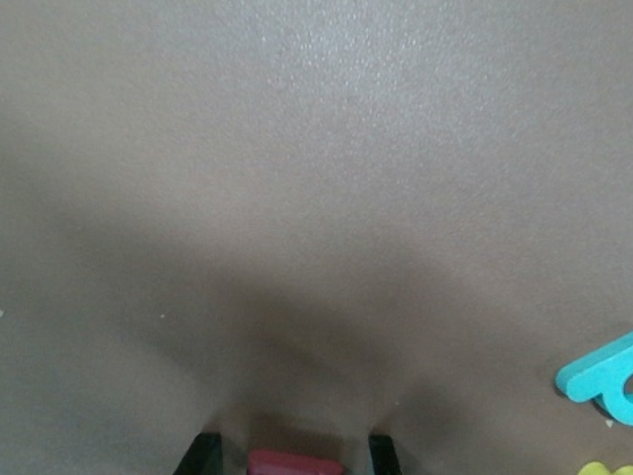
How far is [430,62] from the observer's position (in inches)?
5.36

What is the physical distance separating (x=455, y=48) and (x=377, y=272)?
63mm

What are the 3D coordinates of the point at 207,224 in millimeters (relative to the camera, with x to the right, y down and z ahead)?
(-30, -3, 143)

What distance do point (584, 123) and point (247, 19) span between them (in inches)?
3.68

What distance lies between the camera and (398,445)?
0.148m

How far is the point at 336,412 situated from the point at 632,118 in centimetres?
11.5

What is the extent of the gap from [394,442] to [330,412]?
2.2 centimetres

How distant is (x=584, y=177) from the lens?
0.453 feet

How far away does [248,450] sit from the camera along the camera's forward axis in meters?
0.150

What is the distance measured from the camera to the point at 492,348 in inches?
5.67

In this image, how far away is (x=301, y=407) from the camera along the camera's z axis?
5.83 inches

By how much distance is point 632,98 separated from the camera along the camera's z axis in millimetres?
135

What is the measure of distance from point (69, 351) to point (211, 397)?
44 millimetres

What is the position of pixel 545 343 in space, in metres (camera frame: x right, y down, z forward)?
(0.066, 0.031, 0.143)

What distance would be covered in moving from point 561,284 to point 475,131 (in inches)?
1.94

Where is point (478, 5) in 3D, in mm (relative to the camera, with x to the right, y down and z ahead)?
(42, -60, 134)

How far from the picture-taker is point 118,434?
0.494ft

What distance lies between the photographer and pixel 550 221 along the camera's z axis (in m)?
0.140
